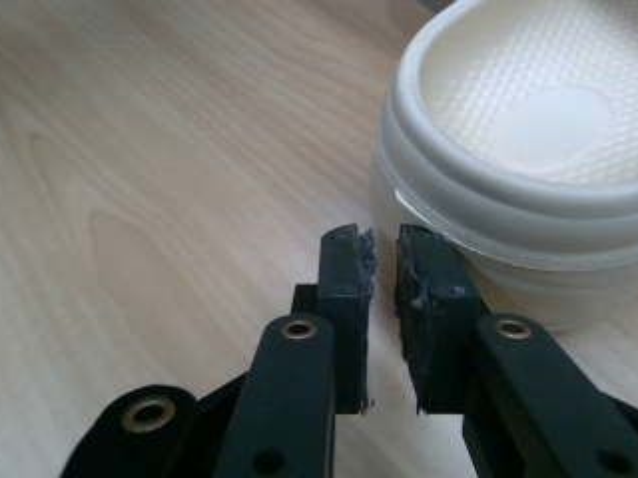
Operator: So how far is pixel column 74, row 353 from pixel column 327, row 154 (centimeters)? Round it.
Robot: 11
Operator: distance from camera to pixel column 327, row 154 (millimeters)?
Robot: 174
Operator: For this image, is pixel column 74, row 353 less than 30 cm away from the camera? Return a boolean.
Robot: true
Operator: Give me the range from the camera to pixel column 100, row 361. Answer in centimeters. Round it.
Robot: 14
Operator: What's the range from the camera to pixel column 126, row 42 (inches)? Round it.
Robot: 9
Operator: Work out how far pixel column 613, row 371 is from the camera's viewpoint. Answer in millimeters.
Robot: 122
